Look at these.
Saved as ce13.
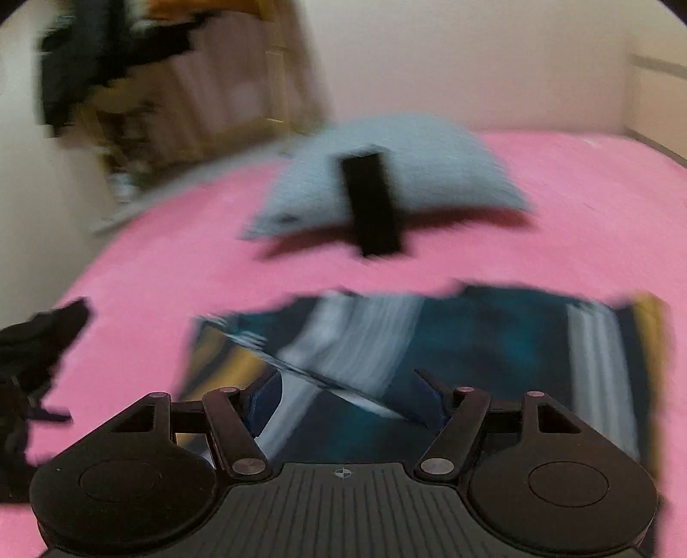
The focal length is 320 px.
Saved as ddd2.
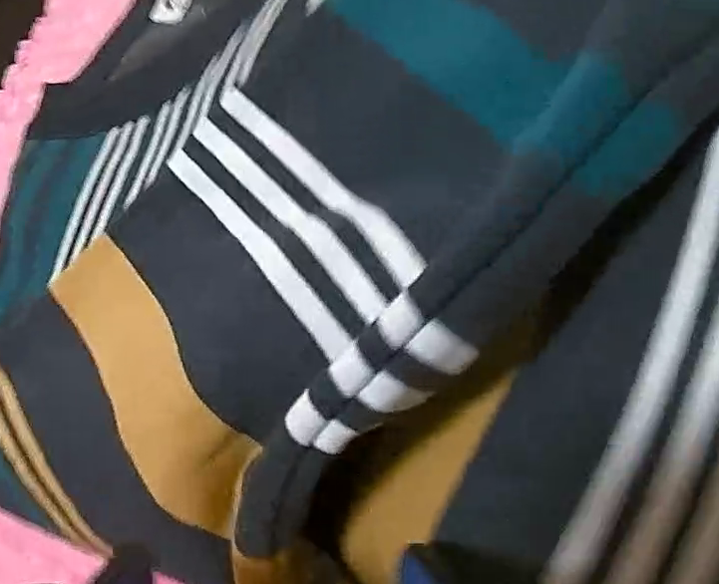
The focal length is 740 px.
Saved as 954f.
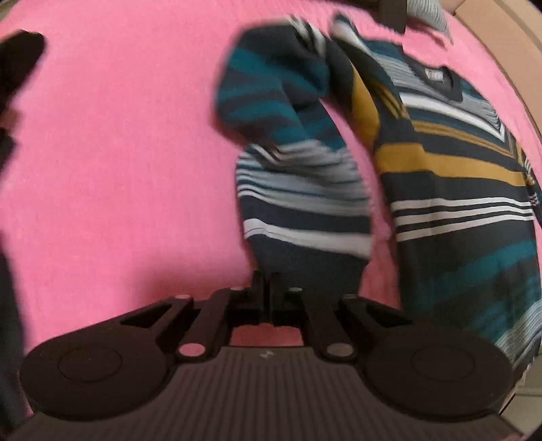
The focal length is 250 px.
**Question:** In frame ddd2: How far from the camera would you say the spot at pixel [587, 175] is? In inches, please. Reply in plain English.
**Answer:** Roughly 6.2 in from the viewpoint.

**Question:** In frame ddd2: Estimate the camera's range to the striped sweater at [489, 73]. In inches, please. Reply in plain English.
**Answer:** The camera is 7.6 in from the striped sweater at [489, 73].

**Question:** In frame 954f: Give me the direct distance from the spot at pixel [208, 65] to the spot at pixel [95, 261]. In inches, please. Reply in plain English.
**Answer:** Roughly 8.1 in.

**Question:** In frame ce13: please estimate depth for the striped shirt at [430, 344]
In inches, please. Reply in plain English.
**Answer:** It's 11.0 in away.

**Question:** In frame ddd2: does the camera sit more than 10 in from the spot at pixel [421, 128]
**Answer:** No.

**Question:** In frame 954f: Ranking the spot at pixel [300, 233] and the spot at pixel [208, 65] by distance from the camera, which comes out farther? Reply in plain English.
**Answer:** I'd go with the spot at pixel [208, 65].

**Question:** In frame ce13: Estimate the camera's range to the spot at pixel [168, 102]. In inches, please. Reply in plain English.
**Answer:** The depth is 58.0 in.

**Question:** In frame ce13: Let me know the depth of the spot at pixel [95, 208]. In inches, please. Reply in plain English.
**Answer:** Roughly 54.4 in.

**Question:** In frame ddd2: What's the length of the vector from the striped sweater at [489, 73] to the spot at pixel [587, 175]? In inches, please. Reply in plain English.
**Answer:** Around 2.0 in, point to point.

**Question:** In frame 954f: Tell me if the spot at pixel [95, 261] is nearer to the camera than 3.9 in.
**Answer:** No.

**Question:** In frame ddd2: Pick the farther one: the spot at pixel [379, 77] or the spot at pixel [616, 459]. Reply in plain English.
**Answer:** I'd go with the spot at pixel [379, 77].

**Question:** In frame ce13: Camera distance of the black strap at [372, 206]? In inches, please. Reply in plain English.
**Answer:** The depth is 16.0 in.

